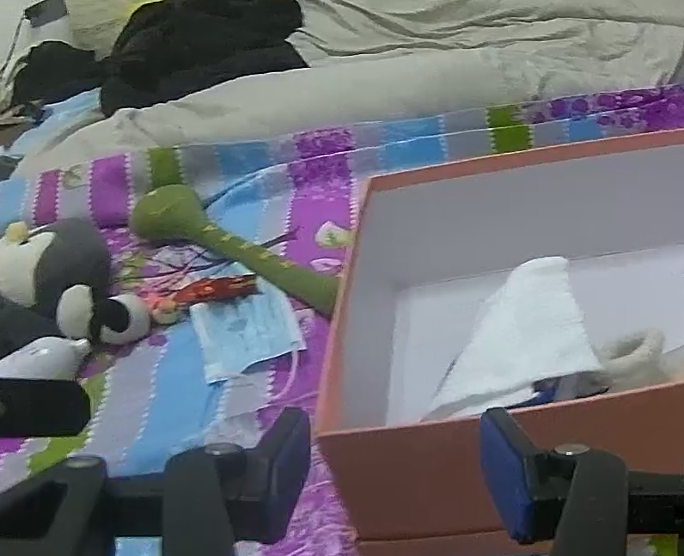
How far does the point at (394, 481) sit from the point at (127, 76)?
Options: 2480 mm | 1132 mm
-> 1132 mm
Work out how far the point at (400, 409) is from the camera's viewpoint.
Options: 468 mm | 667 mm
-> 468 mm
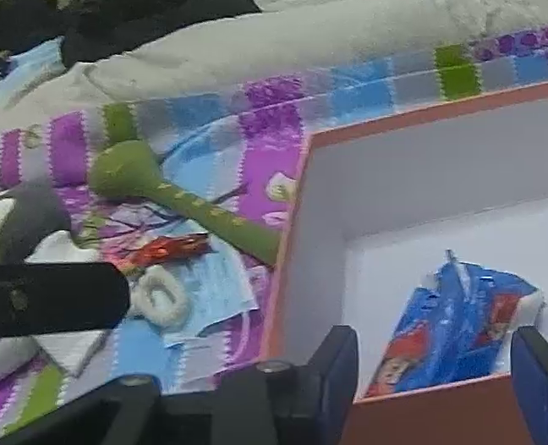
How far does the point at (127, 339) sit from the point at (404, 85)?
Options: 770 mm | 437 mm
-> 437 mm
Work out how far the point at (404, 85) is from the camera's viewpoint.
Options: 741 mm | 467 mm
-> 741 mm
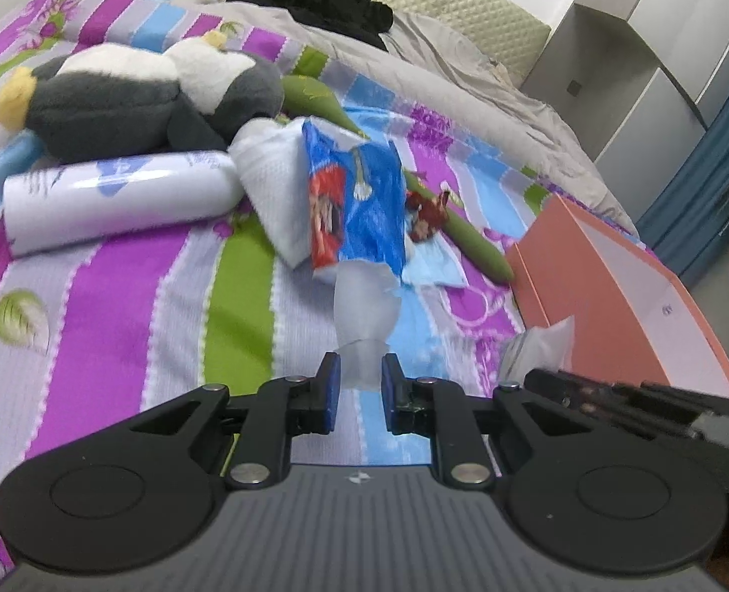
How far does the point at (640, 365) sit from the point at (244, 86)?
Options: 948 mm | 437 mm | 2059 mm
-> 437 mm
Work out how far the point at (292, 206) is from the camera's viewpoint.
Options: 596 mm | 299 mm
-> 299 mm
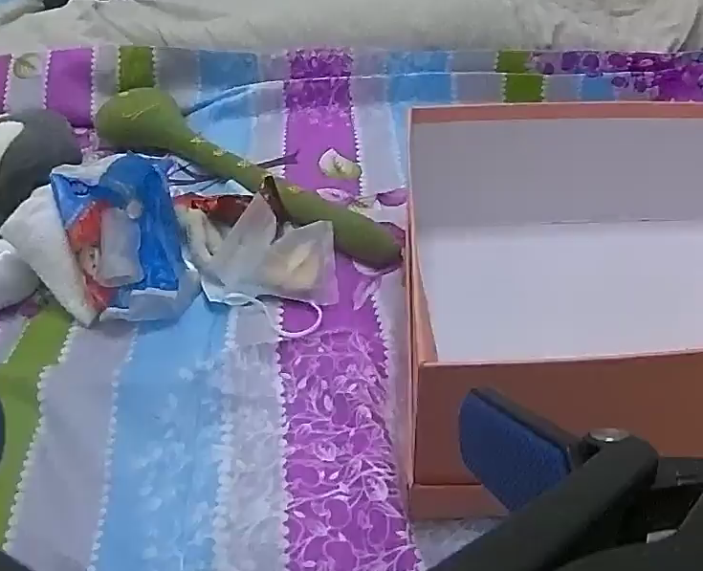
How far does the point at (394, 50) sit from the point at (507, 552)?
Options: 214 mm | 420 mm | 822 mm
-> 822 mm
Work out how far the point at (112, 513) is from the camera's viewpoint.
Options: 255 mm | 402 mm
-> 402 mm
